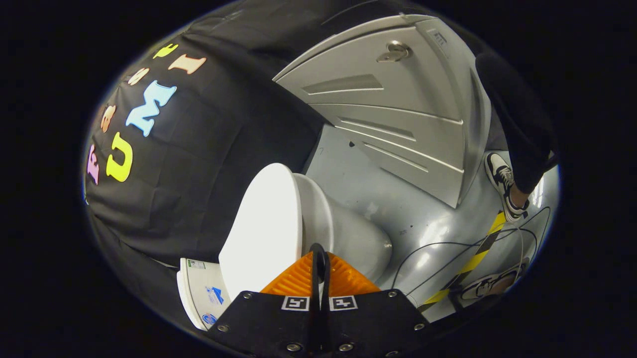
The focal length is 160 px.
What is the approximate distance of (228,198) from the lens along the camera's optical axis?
0.857 m

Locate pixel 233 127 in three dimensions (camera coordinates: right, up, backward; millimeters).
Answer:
(-497, 372, -757)

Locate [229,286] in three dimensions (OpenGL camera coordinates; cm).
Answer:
(-24.5, -30.2, -29.1)

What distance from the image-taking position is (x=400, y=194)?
573 millimetres

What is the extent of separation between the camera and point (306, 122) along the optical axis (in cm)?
104.4

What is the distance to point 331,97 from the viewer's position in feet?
0.830

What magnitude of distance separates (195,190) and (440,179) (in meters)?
1.069

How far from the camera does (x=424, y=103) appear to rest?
0.403 ft

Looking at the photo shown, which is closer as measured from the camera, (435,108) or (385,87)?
(435,108)

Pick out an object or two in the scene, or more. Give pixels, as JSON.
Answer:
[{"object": "bowl", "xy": [358, 238]}]

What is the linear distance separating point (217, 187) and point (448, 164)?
1003 mm

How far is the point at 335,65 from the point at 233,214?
1.017 metres

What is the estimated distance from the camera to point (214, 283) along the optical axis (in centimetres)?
29.6

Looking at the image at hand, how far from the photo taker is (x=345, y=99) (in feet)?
0.767

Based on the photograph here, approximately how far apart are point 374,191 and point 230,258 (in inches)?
23.37

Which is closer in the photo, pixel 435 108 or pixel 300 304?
pixel 300 304

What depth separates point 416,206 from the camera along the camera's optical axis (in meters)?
0.512

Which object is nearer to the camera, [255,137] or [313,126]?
[255,137]
